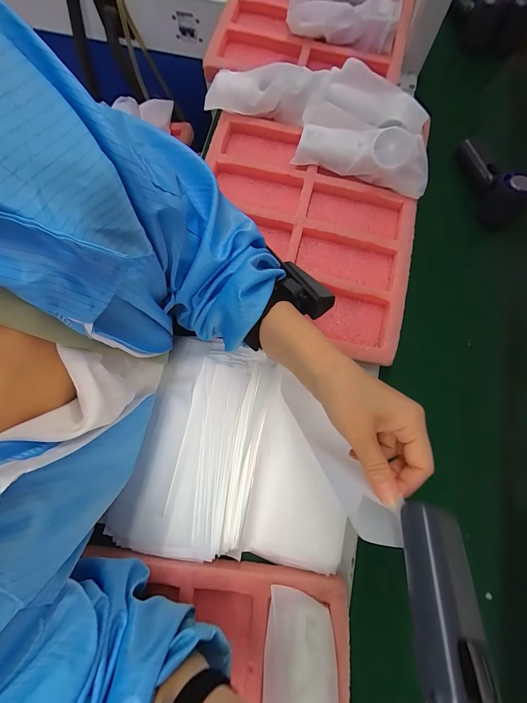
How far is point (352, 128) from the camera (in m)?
0.390
